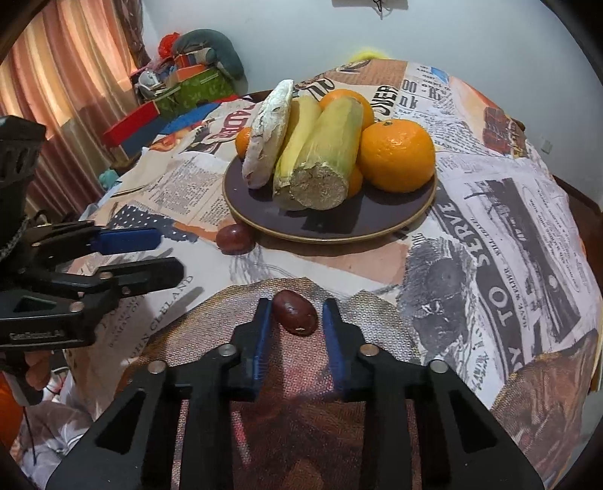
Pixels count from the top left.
Thinking about the dark round plate at x=373, y=213, would the newspaper-print cloth at x=488, y=286 need to go farther away from the camera or closer to the camera to end up in the same spot?
A. closer
B. farther
B

To be horizontally centred in the wrist-camera photo, does the newspaper-print cloth at x=488, y=286 need to move right or left?
A. right
B. left
B

Which horizontal direction does the newspaper-print cloth at x=488, y=286 take toward the small dark brown fruit at x=294, y=312 in this image, right or left?
A. left
B. right
A

The newspaper-print cloth at x=488, y=286 stays put; if you carried the dark round plate at x=373, y=213 there, would you move it right or left across the image?
A. right
B. left
A

